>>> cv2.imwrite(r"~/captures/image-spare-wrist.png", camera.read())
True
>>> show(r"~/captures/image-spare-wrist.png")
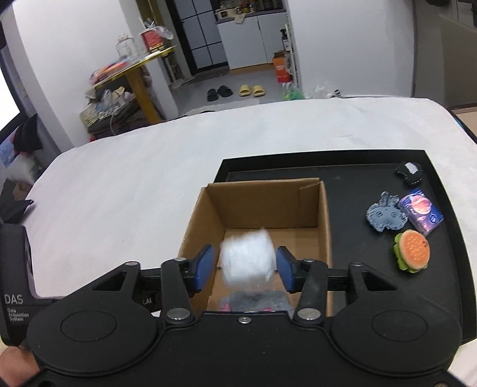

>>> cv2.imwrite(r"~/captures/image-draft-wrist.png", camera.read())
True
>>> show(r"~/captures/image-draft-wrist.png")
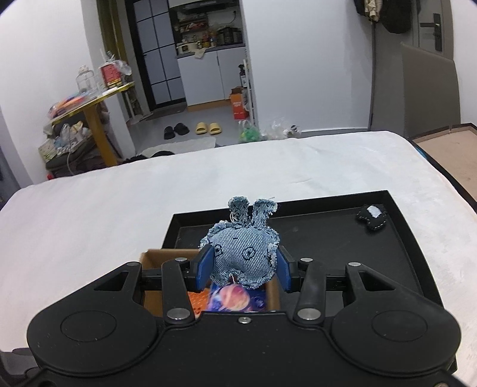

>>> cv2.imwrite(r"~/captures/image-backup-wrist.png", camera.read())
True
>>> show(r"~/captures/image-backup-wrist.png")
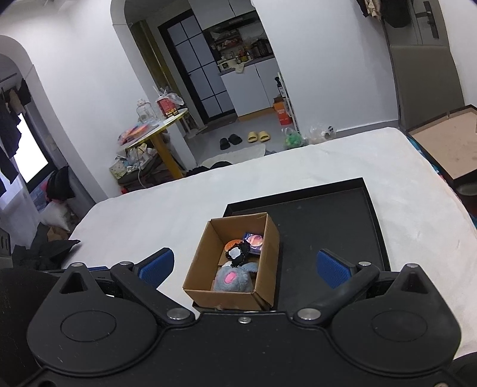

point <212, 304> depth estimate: 37.8cm
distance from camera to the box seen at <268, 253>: 41.4cm
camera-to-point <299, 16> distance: 109.7cm
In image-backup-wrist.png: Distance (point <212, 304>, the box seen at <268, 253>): 14.3cm
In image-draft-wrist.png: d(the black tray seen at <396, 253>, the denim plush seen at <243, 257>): 28.7cm
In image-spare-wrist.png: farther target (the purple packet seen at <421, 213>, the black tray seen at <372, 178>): the black tray
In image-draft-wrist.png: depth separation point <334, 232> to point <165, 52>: 205.6cm
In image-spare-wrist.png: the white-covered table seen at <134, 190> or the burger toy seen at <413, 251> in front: the burger toy
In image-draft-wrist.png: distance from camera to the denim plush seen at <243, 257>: 12.1cm
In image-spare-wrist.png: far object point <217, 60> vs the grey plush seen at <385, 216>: point <217, 60>
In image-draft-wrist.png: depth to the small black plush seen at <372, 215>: 32.2cm
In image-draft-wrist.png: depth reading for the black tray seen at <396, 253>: 27.8cm
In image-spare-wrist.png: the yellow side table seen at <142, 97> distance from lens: 103.2cm
